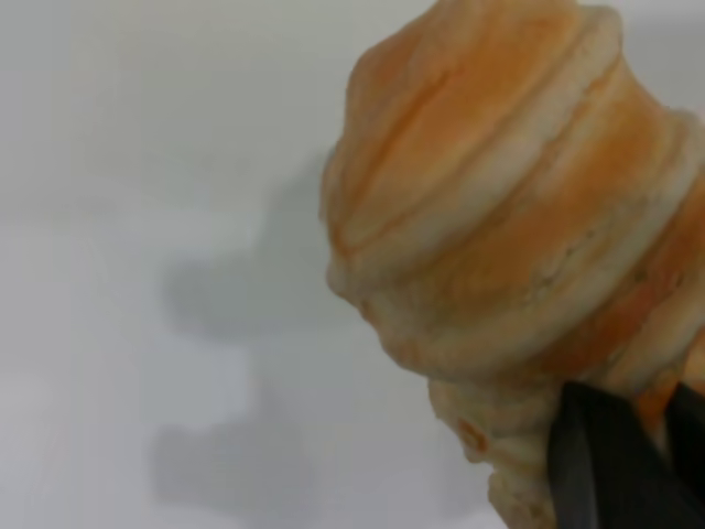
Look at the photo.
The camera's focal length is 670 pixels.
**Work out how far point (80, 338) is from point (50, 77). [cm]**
Approximately 9.8 cm

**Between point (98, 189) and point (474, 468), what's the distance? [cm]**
Approximately 17.9 cm

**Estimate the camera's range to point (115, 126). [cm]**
Approximately 25.6 cm

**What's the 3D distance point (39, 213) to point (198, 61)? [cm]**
Approximately 8.3 cm

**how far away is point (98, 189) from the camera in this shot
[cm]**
Approximately 25.5 cm

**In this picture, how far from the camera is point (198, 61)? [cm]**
Approximately 26.0 cm

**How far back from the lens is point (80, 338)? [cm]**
Approximately 25.3 cm

